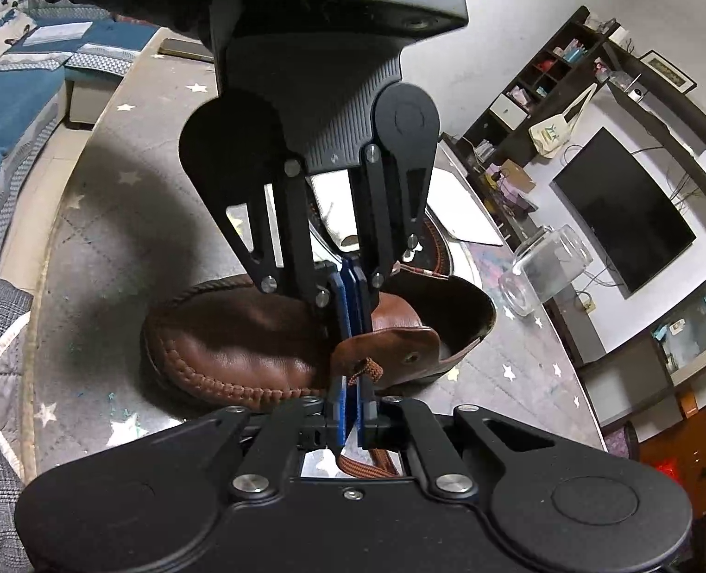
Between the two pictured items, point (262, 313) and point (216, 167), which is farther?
point (262, 313)

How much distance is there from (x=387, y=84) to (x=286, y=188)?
0.232ft

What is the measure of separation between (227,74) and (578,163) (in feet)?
8.678

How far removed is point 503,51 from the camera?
186.5cm

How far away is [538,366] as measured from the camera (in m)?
0.455

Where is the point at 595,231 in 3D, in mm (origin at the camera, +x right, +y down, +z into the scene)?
(1659, -396, 1917)

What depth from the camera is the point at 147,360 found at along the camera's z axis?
0.197 meters

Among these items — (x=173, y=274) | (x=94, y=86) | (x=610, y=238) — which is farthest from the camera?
(x=610, y=238)

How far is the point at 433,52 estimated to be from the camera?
181.2 centimetres

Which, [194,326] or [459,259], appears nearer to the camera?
[194,326]

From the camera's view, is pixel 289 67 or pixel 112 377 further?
pixel 112 377

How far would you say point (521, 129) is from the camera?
2.115 meters

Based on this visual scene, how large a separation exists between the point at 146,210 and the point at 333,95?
0.704 feet

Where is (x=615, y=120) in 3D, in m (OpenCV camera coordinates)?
(1.888, -1.225, 1.725)

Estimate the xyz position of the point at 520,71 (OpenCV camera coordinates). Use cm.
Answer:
(126.9, -165.4, 203.3)

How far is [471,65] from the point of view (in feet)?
6.390

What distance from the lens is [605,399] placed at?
169.4 cm

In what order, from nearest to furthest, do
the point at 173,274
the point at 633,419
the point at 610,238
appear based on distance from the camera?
the point at 173,274 → the point at 633,419 → the point at 610,238

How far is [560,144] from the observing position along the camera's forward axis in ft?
6.792

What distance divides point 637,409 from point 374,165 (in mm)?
2225

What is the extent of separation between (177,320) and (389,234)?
0.436ft

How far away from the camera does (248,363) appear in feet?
0.638

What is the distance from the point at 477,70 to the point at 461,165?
2.442 feet
